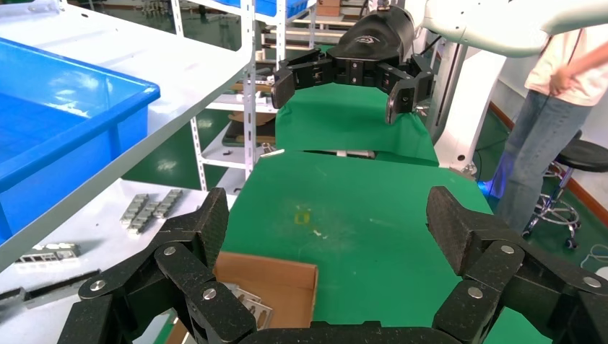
State how much farther from the camera the surface at (x=549, y=244) is than the surface at (x=458, y=34).
[A] 51.7 inches [B] 27.1 inches [C] 14.2 inches
Answer: [A] 51.7 inches
camera distance: the surface at (x=254, y=114) less than the surface at (x=563, y=213)?
[A] No [B] Yes
Answer: [B] Yes
Say the depth of the surface at (x=181, y=105).
[A] 18.9 inches [B] 29.1 inches
Answer: [A] 18.9 inches
Which lies at a shorter distance from the camera: the surface at (x=558, y=280) or the surface at (x=288, y=157)?
[A] the surface at (x=558, y=280) [B] the surface at (x=288, y=157)
Answer: [A] the surface at (x=558, y=280)
Length of the straight line joining the surface at (x=458, y=34) and the surface at (x=549, y=244)?
[A] 74.7 inches [B] 155.5 inches [C] 17.2 inches [D] 35.9 inches
Answer: [A] 74.7 inches
Estimate how far the surface at (x=288, y=157) lies from the surface at (x=563, y=213) in the physical scene.
[A] 83.1 inches [B] 116.8 inches [C] 230.9 inches [D] 164.2 inches
Answer: [A] 83.1 inches
Determine the distance from the surface at (x=558, y=280) to the surface at (x=254, y=114).
[A] 29.2 inches [B] 64.2 inches
Answer: [A] 29.2 inches
